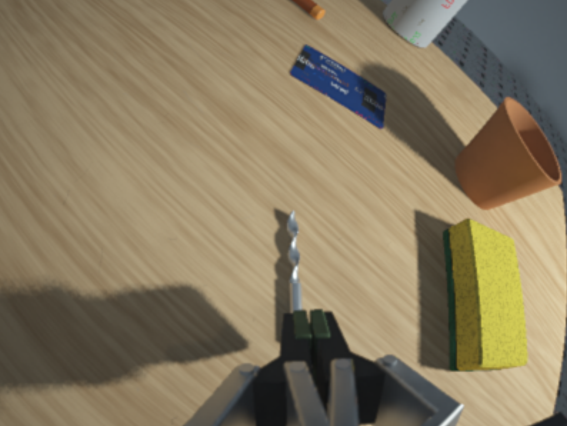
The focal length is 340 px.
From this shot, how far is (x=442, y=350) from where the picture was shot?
0.627 feet

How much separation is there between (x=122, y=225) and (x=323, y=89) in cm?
17.9

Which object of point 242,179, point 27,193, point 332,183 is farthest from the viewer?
point 332,183

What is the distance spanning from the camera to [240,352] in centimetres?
14.4

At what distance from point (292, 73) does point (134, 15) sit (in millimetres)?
130

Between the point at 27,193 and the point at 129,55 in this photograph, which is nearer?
the point at 27,193

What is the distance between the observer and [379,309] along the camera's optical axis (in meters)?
0.185

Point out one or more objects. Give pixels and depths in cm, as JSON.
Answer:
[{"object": "cup", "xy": [507, 159], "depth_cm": 22.3}, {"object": "sponge", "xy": [483, 299], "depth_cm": 18.7}, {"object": "can", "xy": [427, 2], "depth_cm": 31.3}, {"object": "card", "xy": [340, 85], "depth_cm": 26.0}]

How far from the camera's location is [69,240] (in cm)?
13.1

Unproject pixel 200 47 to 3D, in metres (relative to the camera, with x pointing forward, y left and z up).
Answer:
(0.216, 0.058, 0.117)

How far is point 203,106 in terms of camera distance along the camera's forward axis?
0.637ft

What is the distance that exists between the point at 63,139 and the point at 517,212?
16.10 inches

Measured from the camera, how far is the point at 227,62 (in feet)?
0.721

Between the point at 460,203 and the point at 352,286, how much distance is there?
14.7 centimetres

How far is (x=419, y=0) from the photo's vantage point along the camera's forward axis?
12.52 inches

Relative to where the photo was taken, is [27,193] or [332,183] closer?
[27,193]

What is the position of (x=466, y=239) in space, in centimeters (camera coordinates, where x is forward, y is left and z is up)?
(21.0, -12.6, -1.9)

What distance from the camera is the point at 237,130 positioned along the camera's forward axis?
19.7 centimetres
